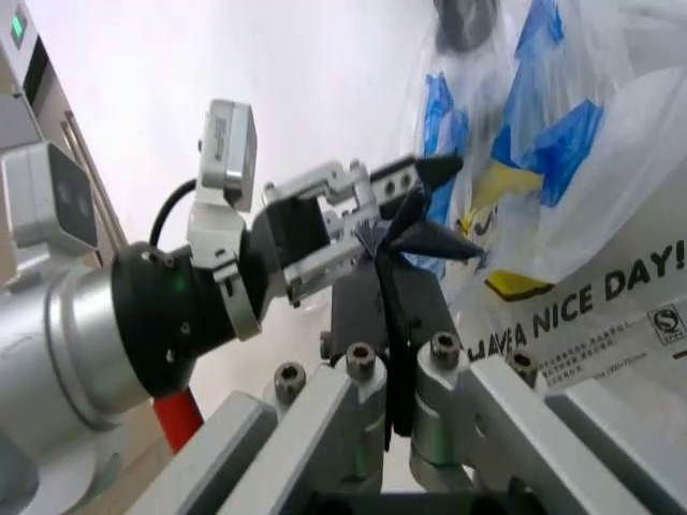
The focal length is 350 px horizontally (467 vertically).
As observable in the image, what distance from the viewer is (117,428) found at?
0.19 meters

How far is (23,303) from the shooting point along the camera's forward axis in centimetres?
16.6

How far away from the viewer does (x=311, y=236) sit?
0.18m

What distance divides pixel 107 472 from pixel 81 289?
0.08 m

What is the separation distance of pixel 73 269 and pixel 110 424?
6.4 cm

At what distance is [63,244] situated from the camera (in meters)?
0.19

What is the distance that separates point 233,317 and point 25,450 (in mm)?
105

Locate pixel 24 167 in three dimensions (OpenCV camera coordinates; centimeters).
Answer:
(-16.8, -3.7, 18.5)

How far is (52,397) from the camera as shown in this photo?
16.4cm

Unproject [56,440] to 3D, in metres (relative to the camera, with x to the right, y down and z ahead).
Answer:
(-0.137, 0.066, 0.169)

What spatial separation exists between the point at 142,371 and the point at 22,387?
1.92 inches

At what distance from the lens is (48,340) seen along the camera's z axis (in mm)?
163

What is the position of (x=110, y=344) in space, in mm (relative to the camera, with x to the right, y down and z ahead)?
(-112, 31, 170)

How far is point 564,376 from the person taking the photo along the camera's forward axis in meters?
0.37

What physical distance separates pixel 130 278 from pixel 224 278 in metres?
0.05

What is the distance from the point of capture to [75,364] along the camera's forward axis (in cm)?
16.7

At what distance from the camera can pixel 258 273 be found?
0.607 ft

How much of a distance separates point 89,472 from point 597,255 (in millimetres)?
417
